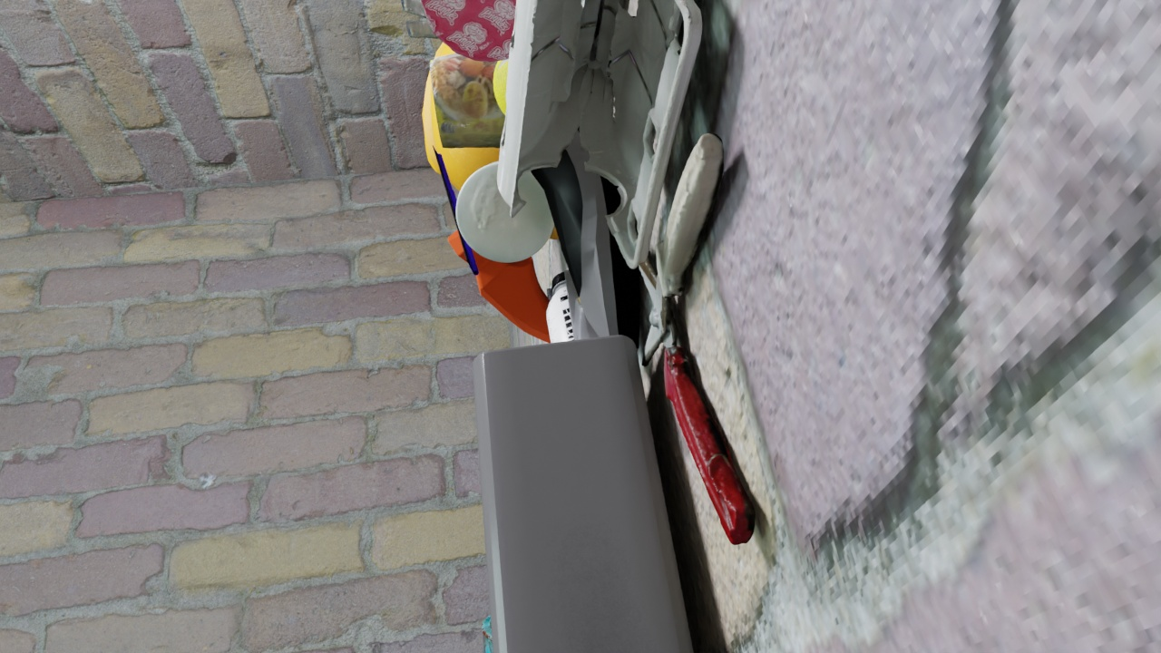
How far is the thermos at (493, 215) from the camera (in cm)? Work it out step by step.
Edge pixels: (498, 162), (498, 262)
Actual size across the view ~ 7.7 cm
Apparent size = 262 - 162 = 100 px
Focal length ~ 830 px
Depth = focal length * actual size / apparent size = 830 * 7.7 / 100 = 63.9 cm
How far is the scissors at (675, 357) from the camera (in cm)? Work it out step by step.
Edge pixels: (698, 139), (732, 544)
Actual size across the view ~ 17.1 cm
Apparent size = sqrt((732 - 698)**2 + (544 - 139)**2) = 406 px
Depth = focal length * actual size / apparent size = 830 * 17.1 / 406 = 35.0 cm
